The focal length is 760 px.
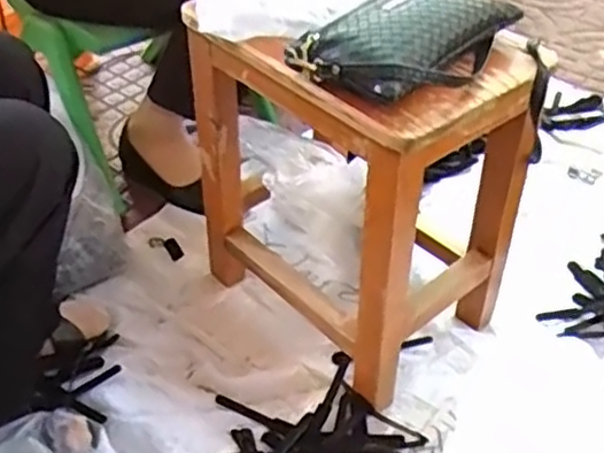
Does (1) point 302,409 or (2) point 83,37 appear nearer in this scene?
(1) point 302,409

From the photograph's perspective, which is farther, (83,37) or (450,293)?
(83,37)

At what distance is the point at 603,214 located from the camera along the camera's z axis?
1077 mm

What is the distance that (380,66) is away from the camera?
61.5 centimetres

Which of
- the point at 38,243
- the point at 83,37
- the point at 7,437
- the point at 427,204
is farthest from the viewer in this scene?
the point at 427,204

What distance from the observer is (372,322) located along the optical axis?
764 millimetres

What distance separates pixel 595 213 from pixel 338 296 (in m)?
0.405

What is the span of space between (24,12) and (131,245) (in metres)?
0.350

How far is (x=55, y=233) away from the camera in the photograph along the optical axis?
64.2 cm

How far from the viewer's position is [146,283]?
3.289 ft

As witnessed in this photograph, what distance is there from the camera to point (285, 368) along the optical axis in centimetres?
89.2

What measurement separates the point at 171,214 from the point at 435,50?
559 mm

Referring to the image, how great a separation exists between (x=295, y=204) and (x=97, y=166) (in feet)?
0.929

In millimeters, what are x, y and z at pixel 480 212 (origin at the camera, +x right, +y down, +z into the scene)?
(199, -16, 840)

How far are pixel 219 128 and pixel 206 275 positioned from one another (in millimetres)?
251

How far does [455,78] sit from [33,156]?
352 millimetres

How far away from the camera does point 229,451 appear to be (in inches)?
32.07

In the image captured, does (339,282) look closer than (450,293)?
No

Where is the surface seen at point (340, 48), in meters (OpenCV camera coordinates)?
(0.032, -0.148, 0.632)

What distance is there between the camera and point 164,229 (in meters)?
1.073

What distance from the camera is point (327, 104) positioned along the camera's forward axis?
0.657 m

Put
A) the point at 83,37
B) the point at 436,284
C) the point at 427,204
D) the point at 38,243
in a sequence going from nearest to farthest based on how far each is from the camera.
the point at 38,243 → the point at 436,284 → the point at 83,37 → the point at 427,204

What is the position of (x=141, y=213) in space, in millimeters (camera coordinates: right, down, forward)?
(-237, -19, 1123)
